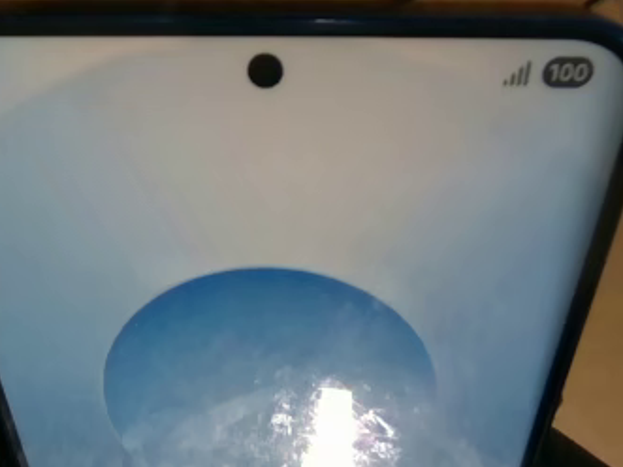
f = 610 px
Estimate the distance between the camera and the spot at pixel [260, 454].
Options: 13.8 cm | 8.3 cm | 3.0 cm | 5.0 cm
8.3 cm
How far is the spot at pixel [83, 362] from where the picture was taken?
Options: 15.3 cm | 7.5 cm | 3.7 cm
7.5 cm
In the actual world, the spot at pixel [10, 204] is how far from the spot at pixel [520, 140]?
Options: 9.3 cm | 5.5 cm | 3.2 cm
5.5 cm
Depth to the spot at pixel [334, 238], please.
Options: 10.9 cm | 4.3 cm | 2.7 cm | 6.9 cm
6.9 cm
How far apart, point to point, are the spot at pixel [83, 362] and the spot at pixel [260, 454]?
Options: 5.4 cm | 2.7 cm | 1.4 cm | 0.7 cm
2.7 cm
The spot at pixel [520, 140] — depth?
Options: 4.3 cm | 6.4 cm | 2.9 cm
6.4 cm
